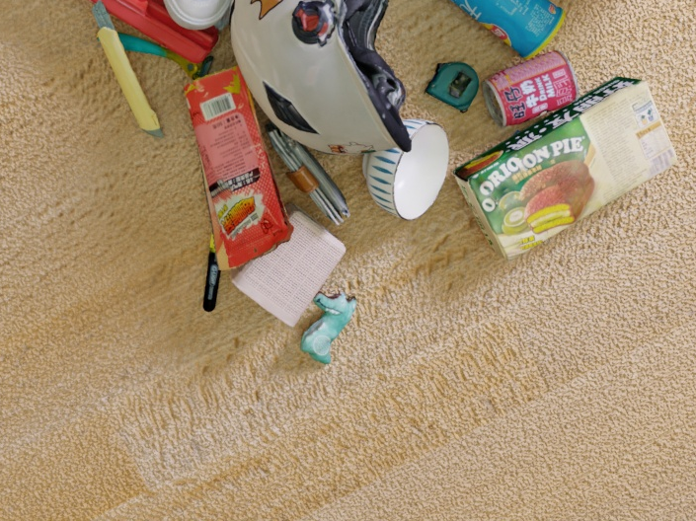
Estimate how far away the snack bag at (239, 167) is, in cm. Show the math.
Edges: (203, 76), (261, 255)
True size across the view ≈ 20.8 cm
Size in pixels = √((261 - 203)² + (255 - 76)²) = 188 px
Focal length ≈ 910 px
Distance = focal length · true size / size in pixels = 910 · 20.8 / 188 = 100.7 cm
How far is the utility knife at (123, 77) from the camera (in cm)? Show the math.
Edges: (93, 5), (154, 136)
True size across the view ≈ 16.1 cm
Size in pixels = √((154 - 93)² + (136 - 5)²) = 145 px
Distance = focal length · true size / size in pixels = 910 · 16.1 / 145 = 101.0 cm
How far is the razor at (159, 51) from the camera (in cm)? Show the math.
Edges: (117, 38), (212, 64)
True size across the view ≈ 11.2 cm
Size in pixels = √((212 - 117)² + (64 - 38)²) = 98 px
Distance = focal length · true size / size in pixels = 910 · 11.2 / 98 = 104.0 cm
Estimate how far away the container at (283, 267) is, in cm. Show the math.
Edges: (321, 225), (260, 306)
True size across the view ≈ 11.8 cm
Size in pixels = √((321 - 260)² + (306 - 225)²) = 101 px
Distance = focal length · true size / size in pixels = 910 · 11.8 / 101 = 106.3 cm
